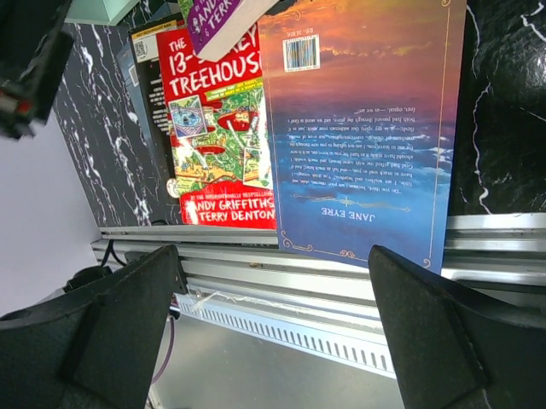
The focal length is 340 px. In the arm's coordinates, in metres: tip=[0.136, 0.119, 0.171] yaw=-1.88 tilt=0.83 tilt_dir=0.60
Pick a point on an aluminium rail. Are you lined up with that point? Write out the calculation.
Aluminium rail: at (333, 278)
Spot straight below the gripper: (393, 179)
Gap right in the image: about -0.061 m
Gap up in the image: about -0.129 m
Image right, in the arm's axes = (cos(yaw), sin(yaw)) = (cos(-1.88), sin(-1.88)) = (-0.304, -0.953)
Image up, in the arm's axes = (-sin(yaw), cos(yaw)) = (0.953, -0.304)
Move = gap right * image right + gap up * image up = -0.061 * (-0.304, -0.953) + (-0.129) * (0.953, -0.304) = (-0.104, 0.097) m
Goal = tip + move = (0.136, 0.119) + (-0.104, 0.097) = (0.032, 0.216) m
Length of the move = sqrt((-0.104)^2 + 0.097^2) = 0.142 m
Lined up (within 0.02 m)? 0.142 >= 0.02, so no
